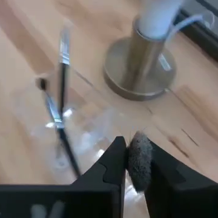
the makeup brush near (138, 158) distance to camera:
0.083 m.
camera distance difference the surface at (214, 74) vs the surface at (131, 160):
0.196 m.
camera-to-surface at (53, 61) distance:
0.272 m.
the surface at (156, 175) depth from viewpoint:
0.072 m.
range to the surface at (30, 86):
0.253 m.
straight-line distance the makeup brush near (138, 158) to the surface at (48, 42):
0.254 m.
